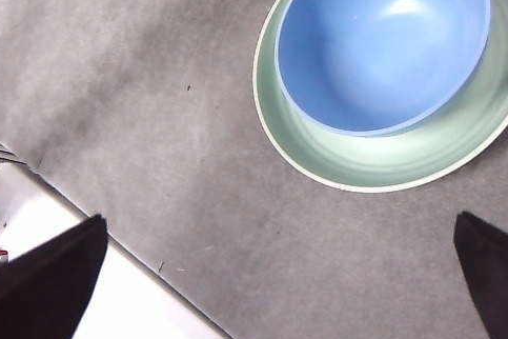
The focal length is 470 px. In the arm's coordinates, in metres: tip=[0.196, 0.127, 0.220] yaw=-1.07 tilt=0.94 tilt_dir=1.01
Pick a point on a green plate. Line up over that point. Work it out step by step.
Green plate: at (404, 160)
Where the gripper would land: (467, 283)
Gap right in the picture ≈ -0.027 m
Gap up in the picture ≈ 0.076 m
Picture right, in the arm's axes = (cos(yaw), sin(yaw)) = (cos(-1.07), sin(-1.07)) = (0.480, -0.877)
Picture up, in the arm's axes = (-sin(yaw), cos(yaw)) = (0.877, 0.480)
Move = gap right × picture right + gap up × picture up = -0.027 × (0.480, -0.877) + 0.076 × (0.877, 0.480) = (0.054, 0.060) m
Target = tip + move = (0.196, 0.127) + (0.054, 0.060) = (0.250, 0.187) m
Length of the move = √(0.054² + 0.060²) = 0.081 m
Lined up already (within 0.02 m)? 0.081 ≥ 0.02, so no
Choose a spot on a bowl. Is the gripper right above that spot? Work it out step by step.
Bowl: at (383, 31)
Where the gripper would land: (467, 283)
Gap right in the picture ≈ -0.031 m
Gap up in the picture ≈ 0.174 m
Picture right, in the arm's axes = (cos(yaw), sin(yaw)) = (cos(-1.07), sin(-1.07)) = (0.480, -0.877)
Picture up, in the arm's axes = (-sin(yaw), cos(yaw)) = (0.877, 0.480)
Move = gap right × picture right + gap up × picture up = -0.031 × (0.480, -0.877) + 0.174 × (0.877, 0.480) = (0.138, 0.111) m
Target = tip + move = (0.196, 0.127) + (0.138, 0.111) = (0.334, 0.238) m
Length of the move = √(0.138² + 0.111²) = 0.177 m
Lined up (within 0.02 m)? 0.177 ≥ 0.02, so no
